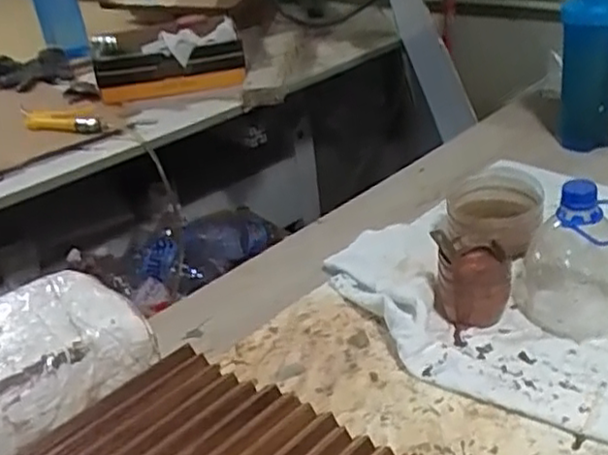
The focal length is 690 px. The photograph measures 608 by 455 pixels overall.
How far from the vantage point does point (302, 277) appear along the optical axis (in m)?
0.78

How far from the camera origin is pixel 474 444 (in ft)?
1.79

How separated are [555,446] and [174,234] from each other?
5.116ft

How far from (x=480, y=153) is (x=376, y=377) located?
1.670 ft

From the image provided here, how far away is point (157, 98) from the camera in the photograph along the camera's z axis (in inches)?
66.30

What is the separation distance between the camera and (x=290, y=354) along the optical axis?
26.40 inches

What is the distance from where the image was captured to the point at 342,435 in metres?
0.51

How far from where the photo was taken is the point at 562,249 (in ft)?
2.14

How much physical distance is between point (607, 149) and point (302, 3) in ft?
4.19

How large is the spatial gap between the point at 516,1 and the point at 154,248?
102.4cm

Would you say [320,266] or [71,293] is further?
[320,266]

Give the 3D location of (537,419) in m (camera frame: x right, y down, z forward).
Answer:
(0.190, 0.156, 0.556)

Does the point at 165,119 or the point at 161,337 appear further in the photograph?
the point at 165,119

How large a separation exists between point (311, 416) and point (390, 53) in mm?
1375

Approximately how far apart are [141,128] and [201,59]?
278 mm

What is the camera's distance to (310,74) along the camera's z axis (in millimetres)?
1736

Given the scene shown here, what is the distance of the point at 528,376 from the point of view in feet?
1.95

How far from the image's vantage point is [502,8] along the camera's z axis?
1521mm

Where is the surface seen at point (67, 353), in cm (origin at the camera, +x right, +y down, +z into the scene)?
(-19.0, 10.2, 56.6)

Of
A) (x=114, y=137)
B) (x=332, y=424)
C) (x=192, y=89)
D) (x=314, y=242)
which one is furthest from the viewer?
(x=192, y=89)

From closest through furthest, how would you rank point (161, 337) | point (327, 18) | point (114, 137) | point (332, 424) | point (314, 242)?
point (332, 424)
point (161, 337)
point (314, 242)
point (114, 137)
point (327, 18)

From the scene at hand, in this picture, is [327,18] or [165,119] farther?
[327,18]

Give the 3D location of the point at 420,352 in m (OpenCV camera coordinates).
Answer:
(0.105, 0.114, 0.624)
